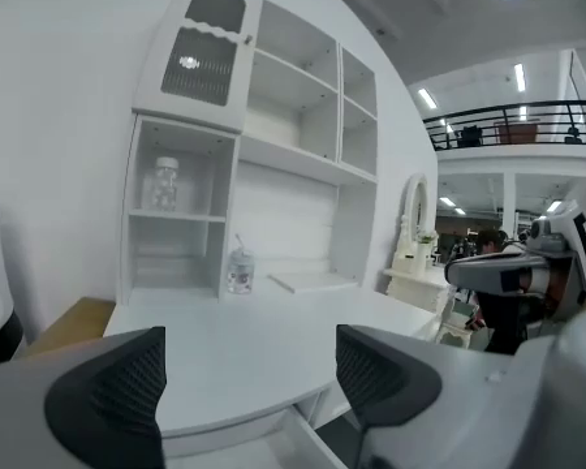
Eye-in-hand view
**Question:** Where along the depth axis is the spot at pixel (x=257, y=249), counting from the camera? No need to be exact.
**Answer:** 0.84m.

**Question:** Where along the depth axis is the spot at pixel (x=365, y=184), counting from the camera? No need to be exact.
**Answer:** 0.94m.

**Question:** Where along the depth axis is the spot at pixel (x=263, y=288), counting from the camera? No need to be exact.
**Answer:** 0.71m.

